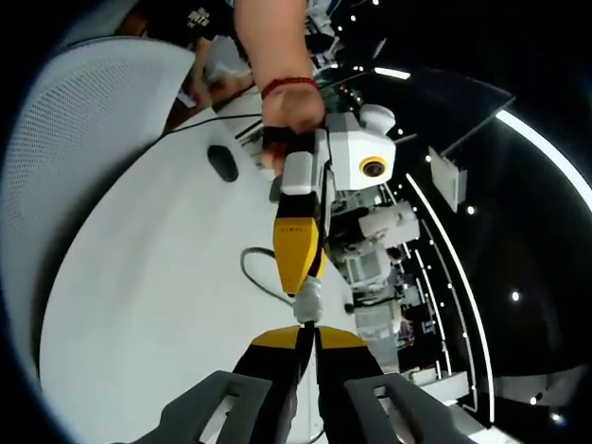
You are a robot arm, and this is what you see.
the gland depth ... 11 cm
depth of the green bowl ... Not in this picture
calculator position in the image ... Not visible
